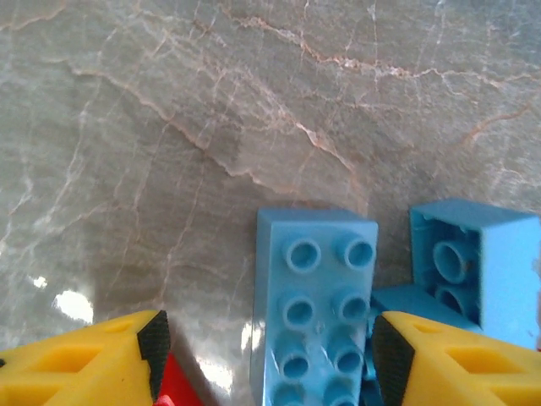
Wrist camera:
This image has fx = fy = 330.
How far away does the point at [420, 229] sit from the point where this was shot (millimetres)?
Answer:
About 117mm.
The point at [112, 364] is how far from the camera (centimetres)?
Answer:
About 6.3cm.
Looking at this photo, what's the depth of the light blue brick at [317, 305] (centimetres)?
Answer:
About 9.4cm.
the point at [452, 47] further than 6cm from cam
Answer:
Yes.
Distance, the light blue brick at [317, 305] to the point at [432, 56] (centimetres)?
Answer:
About 8.9cm.
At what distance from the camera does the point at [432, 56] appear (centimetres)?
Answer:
About 10.9cm.
